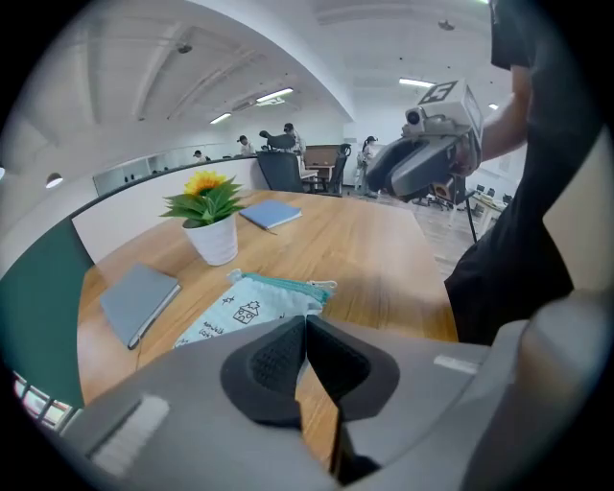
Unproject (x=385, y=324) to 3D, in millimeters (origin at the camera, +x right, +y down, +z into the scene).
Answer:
(112, 117, 176)

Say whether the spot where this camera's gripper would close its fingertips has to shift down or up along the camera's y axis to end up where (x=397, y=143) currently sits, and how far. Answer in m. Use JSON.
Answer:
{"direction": "up", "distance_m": 0.187}

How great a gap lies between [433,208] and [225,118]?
7324 millimetres

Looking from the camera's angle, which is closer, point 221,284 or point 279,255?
point 221,284

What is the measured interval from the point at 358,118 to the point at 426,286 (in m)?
4.515

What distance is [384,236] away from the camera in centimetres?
37.7

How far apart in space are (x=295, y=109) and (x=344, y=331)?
17.341 feet

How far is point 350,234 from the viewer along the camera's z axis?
15.29 inches

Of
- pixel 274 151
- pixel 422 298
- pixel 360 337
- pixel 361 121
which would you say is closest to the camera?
pixel 360 337

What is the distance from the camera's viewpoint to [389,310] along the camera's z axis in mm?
194

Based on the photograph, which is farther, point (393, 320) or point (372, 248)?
point (372, 248)

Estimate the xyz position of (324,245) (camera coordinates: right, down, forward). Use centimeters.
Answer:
(4.4, 0.7, 34.4)

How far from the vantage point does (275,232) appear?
0.401 metres

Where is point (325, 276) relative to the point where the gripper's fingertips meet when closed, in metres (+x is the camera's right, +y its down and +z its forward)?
(0.028, 0.008, 0.151)

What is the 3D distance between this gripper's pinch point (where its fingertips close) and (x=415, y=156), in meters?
0.174

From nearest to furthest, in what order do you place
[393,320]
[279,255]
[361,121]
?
1. [393,320]
2. [279,255]
3. [361,121]

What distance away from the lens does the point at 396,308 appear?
0.196m

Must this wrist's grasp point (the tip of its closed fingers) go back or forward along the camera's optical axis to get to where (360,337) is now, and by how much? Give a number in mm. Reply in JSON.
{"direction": "back", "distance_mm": 38}

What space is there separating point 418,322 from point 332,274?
0.165 metres

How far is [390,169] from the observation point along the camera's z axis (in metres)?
0.152

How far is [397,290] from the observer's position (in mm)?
225

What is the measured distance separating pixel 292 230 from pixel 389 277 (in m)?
0.275

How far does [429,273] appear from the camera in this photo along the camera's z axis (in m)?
0.250

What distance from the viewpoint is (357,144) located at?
131.53 inches

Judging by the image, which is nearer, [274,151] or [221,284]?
[221,284]

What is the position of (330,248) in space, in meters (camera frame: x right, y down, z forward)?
(0.056, 0.013, 0.333)

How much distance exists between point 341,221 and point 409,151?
316 mm
